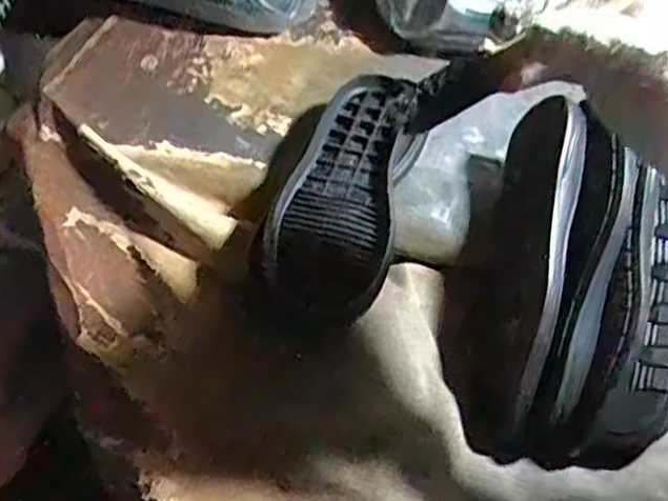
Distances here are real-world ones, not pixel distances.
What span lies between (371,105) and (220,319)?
0.865 feet

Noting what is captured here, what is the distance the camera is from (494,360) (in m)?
0.642

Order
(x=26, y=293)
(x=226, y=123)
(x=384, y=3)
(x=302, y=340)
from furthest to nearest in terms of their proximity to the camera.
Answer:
(x=384, y=3) > (x=26, y=293) > (x=226, y=123) > (x=302, y=340)

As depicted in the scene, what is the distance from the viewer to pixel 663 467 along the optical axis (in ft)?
1.800

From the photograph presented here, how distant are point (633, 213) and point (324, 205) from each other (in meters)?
0.244

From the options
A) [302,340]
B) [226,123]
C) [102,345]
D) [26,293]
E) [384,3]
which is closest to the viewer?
[302,340]

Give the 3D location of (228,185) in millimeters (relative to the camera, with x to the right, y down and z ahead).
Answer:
(-99, -61, 674)

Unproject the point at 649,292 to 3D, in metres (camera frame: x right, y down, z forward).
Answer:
(0.246, 0.032, 0.570)

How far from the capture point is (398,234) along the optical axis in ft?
2.118

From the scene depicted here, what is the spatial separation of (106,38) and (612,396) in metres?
0.648

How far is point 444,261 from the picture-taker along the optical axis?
2.177ft

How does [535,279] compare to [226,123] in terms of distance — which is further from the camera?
[226,123]

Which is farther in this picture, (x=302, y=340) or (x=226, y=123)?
(x=226, y=123)

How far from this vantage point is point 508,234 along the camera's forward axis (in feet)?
2.068

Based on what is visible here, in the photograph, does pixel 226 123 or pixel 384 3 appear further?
pixel 384 3

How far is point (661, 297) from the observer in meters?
0.567

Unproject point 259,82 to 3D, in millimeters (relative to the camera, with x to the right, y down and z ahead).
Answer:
(-82, -184, 788)

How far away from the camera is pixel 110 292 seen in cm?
64.0

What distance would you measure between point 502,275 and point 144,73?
0.441 metres

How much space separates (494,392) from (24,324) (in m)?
0.528

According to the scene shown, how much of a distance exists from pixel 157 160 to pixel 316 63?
9.24 inches

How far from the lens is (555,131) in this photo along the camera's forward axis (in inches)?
22.69

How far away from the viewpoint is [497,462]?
57.3cm
